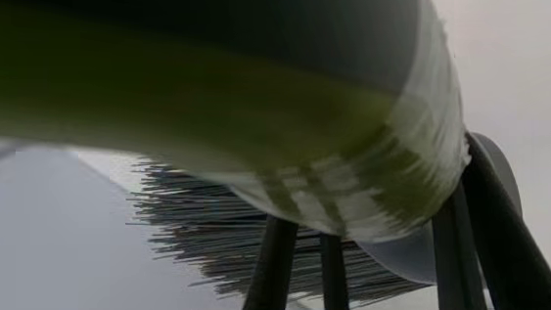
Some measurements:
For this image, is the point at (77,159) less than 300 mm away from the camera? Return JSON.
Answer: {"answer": false}
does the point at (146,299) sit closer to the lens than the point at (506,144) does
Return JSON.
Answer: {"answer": false}
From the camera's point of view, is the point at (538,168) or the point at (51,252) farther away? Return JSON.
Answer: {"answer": "point at (51,252)"}
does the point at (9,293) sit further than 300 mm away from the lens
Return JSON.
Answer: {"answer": true}
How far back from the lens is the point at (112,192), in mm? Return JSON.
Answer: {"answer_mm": 487}
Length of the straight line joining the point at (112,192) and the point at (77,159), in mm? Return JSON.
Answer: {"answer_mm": 42}
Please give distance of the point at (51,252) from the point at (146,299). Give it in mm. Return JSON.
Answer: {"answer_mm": 71}
